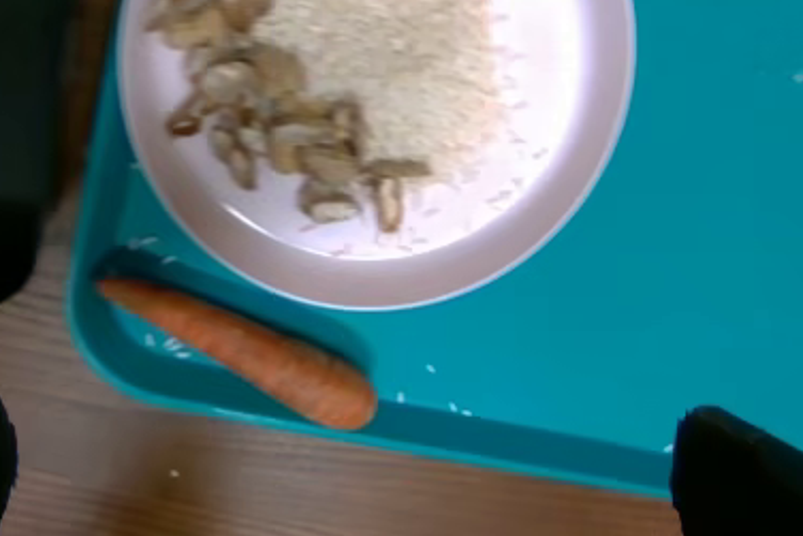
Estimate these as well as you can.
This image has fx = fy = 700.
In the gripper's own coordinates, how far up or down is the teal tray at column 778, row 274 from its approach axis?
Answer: Down 105 mm.
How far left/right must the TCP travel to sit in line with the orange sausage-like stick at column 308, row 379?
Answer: Left 15 mm.
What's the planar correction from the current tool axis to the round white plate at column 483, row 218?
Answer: Right 58 mm, then down 68 mm.
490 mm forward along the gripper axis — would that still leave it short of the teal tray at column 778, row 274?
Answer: No.
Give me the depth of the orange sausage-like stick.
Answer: Around 284 mm.
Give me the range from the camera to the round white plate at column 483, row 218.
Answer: Around 291 mm.
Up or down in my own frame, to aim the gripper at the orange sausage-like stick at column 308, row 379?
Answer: Down.
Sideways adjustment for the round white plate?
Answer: Right 58 mm.
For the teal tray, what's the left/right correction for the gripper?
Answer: Right 202 mm.
